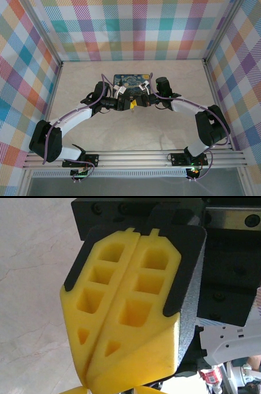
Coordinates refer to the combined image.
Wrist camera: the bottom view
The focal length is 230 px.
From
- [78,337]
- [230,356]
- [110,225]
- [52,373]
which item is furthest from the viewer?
[230,356]

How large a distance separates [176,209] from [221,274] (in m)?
0.044

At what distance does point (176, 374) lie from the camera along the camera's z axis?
1.427 feet

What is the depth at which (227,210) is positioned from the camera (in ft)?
0.356

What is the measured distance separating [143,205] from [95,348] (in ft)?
0.237

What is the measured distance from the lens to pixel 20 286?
0.925 feet

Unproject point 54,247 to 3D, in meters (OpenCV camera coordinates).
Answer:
(-0.123, -0.078, 0.359)

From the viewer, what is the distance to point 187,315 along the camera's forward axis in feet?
0.290

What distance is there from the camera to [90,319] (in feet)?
0.270

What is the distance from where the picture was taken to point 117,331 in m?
0.078

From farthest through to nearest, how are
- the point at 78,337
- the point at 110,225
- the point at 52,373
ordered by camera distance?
the point at 52,373 → the point at 110,225 → the point at 78,337

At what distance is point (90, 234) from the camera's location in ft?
0.342

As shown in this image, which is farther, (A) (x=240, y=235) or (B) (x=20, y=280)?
(B) (x=20, y=280)

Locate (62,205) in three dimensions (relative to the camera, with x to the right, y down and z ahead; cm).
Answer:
(-12.3, -16.4, 41.2)

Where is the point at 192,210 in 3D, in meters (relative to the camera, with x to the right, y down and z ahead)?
(0.025, -0.035, 0.098)

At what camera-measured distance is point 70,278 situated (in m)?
0.094

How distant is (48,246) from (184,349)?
310mm

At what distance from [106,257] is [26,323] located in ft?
0.716

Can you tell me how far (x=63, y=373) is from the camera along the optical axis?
30.4cm

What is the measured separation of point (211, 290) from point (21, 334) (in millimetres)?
229

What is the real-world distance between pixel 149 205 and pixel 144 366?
0.074 m

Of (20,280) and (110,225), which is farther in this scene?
(20,280)

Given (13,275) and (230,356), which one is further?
(230,356)
